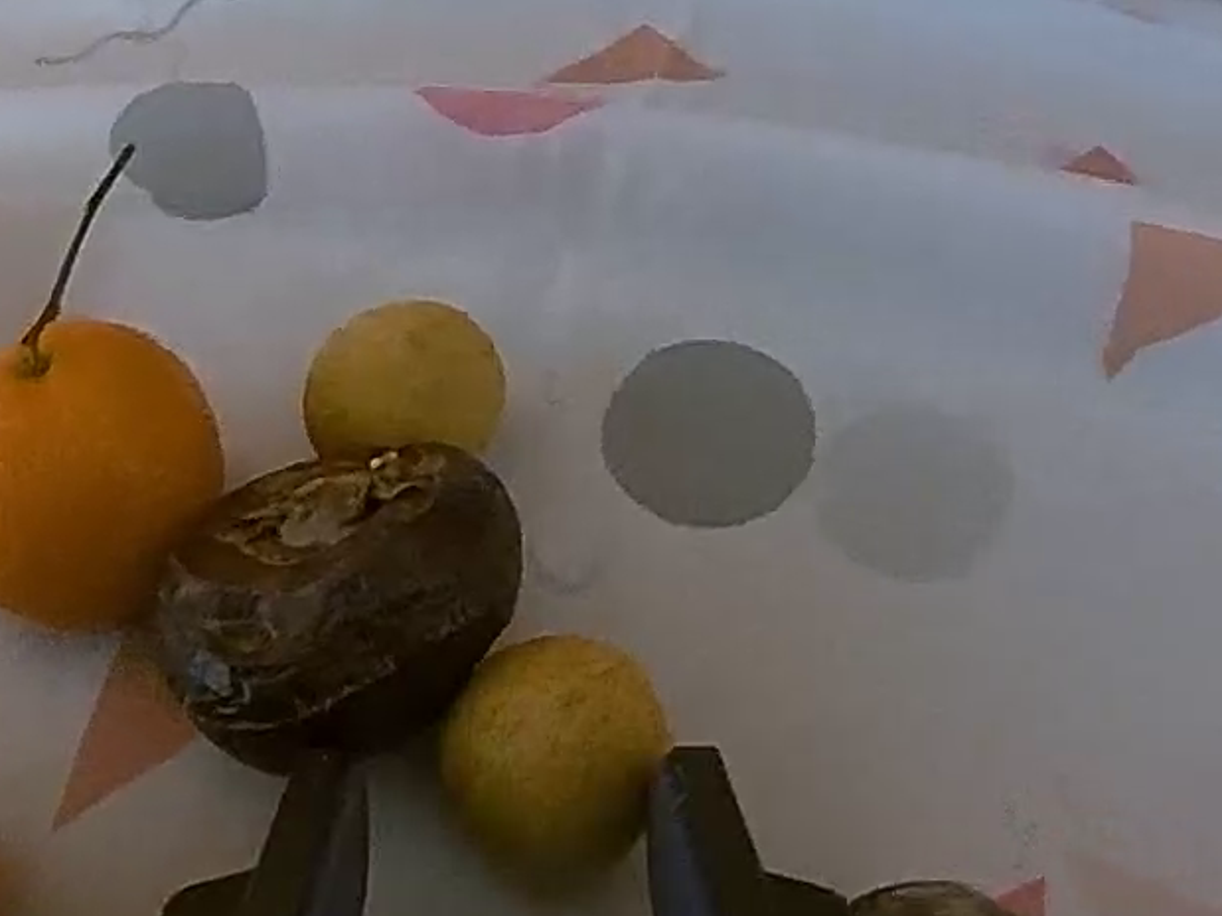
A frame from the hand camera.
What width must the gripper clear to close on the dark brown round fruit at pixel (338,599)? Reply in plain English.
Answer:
Something like 0.042 m.
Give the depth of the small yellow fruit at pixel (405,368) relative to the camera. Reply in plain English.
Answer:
The small yellow fruit at pixel (405,368) sits about 0.160 m away.
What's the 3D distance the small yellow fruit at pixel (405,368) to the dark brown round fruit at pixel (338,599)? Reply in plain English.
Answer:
roughly 0.042 m
